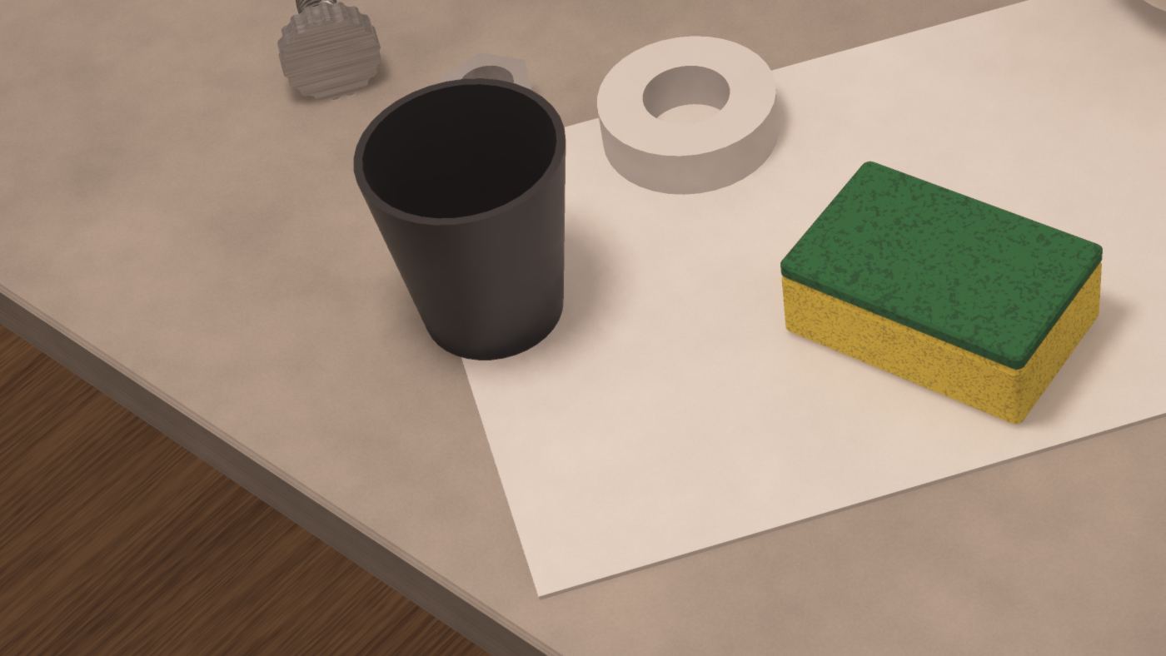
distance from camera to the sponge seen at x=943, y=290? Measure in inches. 29.3
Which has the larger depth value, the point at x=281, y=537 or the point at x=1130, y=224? point at x=281, y=537
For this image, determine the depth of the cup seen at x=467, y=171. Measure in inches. 31.5
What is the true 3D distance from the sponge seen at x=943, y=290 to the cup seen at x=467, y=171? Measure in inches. 6.7
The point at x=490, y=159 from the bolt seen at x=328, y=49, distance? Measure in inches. 4.7
